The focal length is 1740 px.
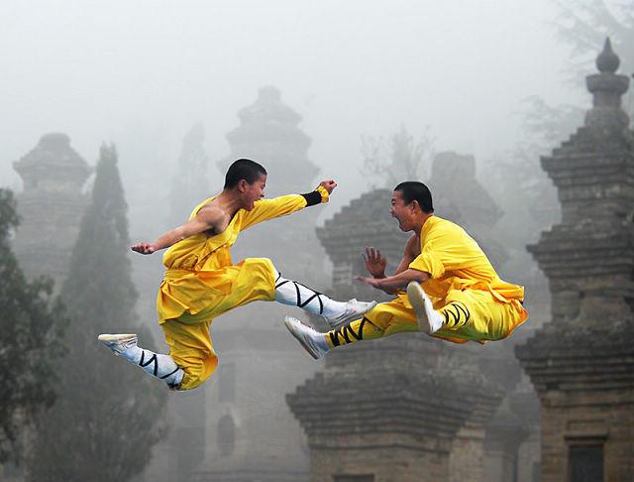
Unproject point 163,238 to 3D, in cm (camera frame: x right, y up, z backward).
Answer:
(-107, 2, -1216)

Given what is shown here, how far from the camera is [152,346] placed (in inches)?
1874

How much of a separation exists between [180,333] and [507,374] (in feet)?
102

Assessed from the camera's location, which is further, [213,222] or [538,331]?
[538,331]

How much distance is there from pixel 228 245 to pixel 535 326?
115 ft

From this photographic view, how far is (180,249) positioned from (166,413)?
41.0m

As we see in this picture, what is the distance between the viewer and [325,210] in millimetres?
78250

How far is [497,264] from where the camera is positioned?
41812 millimetres

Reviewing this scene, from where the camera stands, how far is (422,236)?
520 inches

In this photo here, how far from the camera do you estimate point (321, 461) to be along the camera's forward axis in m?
33.2

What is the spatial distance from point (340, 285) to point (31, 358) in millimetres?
6274

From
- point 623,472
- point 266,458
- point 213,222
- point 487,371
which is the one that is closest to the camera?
point 213,222

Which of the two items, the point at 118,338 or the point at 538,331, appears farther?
the point at 538,331

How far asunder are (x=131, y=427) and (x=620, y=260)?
1760 cm

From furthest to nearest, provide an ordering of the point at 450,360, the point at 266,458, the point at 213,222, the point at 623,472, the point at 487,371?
1. the point at 266,458
2. the point at 487,371
3. the point at 450,360
4. the point at 623,472
5. the point at 213,222

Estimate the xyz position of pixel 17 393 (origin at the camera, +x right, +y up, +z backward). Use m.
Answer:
(-5.60, -2.84, -32.50)

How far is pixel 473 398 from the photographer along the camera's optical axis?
111ft

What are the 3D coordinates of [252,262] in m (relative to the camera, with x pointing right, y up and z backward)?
(-0.49, -0.16, -13.05)

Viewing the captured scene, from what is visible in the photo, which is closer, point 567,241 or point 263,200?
point 263,200

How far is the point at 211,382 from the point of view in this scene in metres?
56.2

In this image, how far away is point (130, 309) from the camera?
159ft

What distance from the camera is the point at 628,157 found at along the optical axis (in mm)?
30250

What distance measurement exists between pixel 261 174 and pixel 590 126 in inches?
736
